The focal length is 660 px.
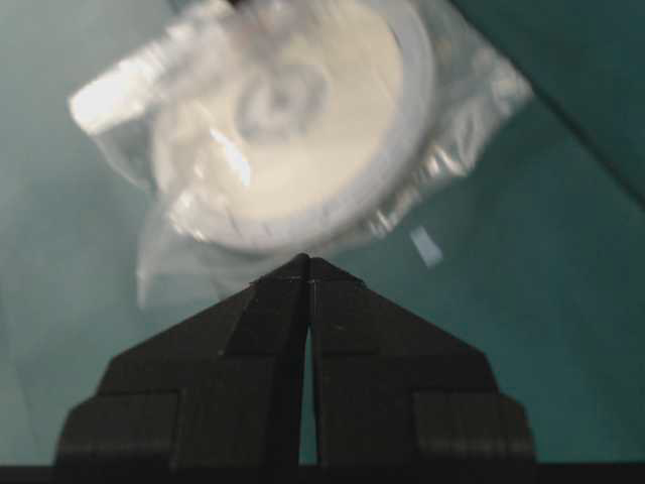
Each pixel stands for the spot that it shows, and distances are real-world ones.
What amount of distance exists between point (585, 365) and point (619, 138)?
10.0 cm

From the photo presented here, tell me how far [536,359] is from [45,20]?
44.5 centimetres

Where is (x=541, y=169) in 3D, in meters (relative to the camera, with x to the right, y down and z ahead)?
(0.100, -0.036, 0.293)

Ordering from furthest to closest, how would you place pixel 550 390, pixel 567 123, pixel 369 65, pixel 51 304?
1. pixel 51 304
2. pixel 369 65
3. pixel 567 123
4. pixel 550 390

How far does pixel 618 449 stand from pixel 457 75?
0.186 meters

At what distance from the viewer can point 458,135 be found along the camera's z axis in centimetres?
31.6

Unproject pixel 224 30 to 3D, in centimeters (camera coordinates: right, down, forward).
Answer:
(-5.9, -13.9, 41.1)

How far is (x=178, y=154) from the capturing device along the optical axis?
393 mm

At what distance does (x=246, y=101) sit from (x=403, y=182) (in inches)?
4.59

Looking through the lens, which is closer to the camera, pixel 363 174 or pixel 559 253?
pixel 559 253

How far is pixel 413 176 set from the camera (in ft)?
1.048

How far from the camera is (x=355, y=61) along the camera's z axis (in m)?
0.355

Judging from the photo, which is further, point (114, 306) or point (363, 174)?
point (114, 306)

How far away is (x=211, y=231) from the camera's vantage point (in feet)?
1.194

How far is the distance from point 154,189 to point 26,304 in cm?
11.2

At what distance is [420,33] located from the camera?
13.33 inches

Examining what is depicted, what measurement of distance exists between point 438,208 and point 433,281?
0.036 metres

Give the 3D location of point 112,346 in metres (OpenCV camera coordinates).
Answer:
(-0.116, 0.054, 0.370)

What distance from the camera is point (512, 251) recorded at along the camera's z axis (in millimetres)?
286

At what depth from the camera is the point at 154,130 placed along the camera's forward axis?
1.345 ft

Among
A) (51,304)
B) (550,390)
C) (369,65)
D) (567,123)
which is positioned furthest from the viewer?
(51,304)

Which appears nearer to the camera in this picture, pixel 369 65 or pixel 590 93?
pixel 590 93

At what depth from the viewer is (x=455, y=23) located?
0.336m
